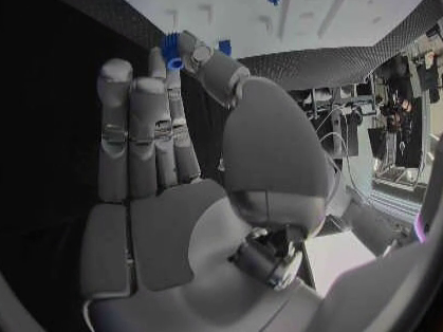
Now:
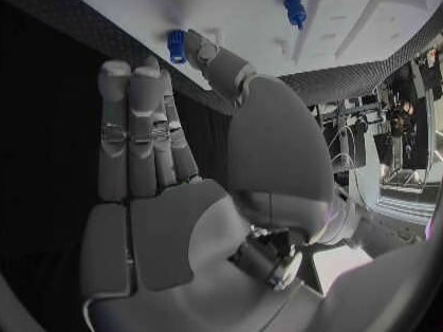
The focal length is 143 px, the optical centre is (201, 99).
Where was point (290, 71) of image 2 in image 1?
[277, 49]
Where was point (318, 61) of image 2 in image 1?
[303, 41]
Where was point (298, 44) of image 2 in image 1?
[281, 23]
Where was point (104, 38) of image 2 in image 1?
[109, 14]
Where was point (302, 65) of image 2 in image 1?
[287, 42]
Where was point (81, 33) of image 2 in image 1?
[90, 10]
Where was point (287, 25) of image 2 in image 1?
[268, 4]
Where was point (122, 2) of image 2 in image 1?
out of view
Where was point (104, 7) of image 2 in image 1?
out of view
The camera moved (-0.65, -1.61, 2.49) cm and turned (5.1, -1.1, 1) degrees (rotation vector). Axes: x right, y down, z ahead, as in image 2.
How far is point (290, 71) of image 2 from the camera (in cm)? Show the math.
In image 1: (277, 49)
Lens distortion: too large to triangulate
Depth ≈ 20.7 cm
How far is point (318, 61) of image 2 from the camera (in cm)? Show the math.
In image 1: (303, 41)
Lens distortion: too large to triangulate
Depth ≈ 16.8 cm
